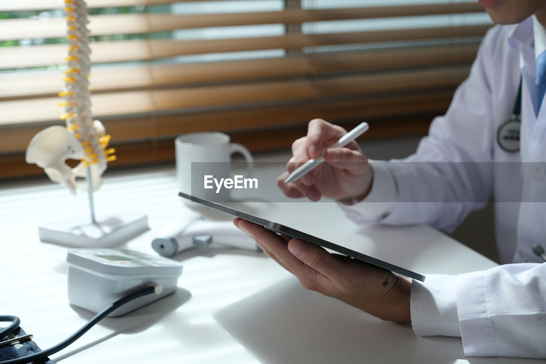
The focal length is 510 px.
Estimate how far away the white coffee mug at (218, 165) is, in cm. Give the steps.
Edges: (176, 166), (253, 166)
True size ≈ 14.7 cm
Size in the image = 253 − 176 = 77 px
Distance = focal length × true size / size in the image = 510 × 14.7 / 77 = 97.4 cm
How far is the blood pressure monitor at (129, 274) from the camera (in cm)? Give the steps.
Edges: (67, 273), (181, 273)
True size ≈ 13.6 cm
Size in the image = 181 − 67 = 114 px
Distance = focal length × true size / size in the image = 510 × 13.6 / 114 = 60.8 cm
